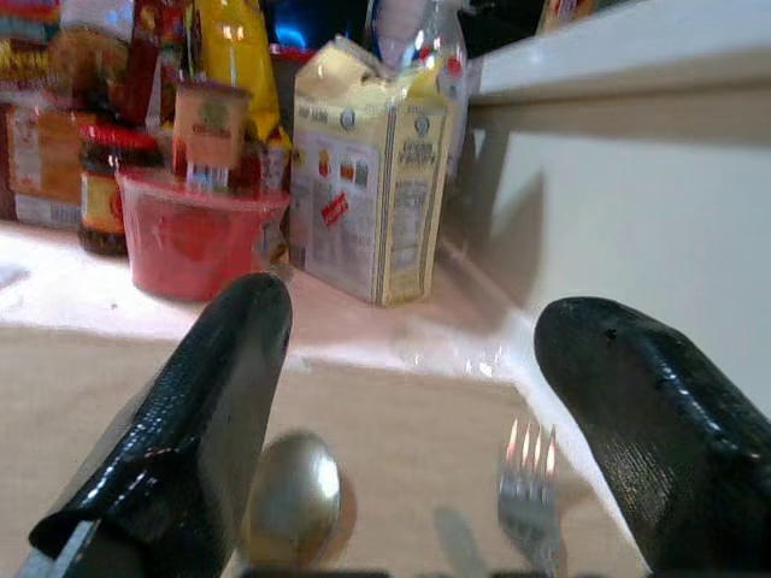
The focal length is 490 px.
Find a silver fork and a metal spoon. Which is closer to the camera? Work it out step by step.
Silver fork: at (528, 518), depth: about 21.4 cm
Metal spoon: at (293, 511), depth: about 19.0 cm
Comparison: 19.0 < 21.4
Closer: metal spoon
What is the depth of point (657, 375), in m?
0.069
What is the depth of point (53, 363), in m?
0.265
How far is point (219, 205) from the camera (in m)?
0.353
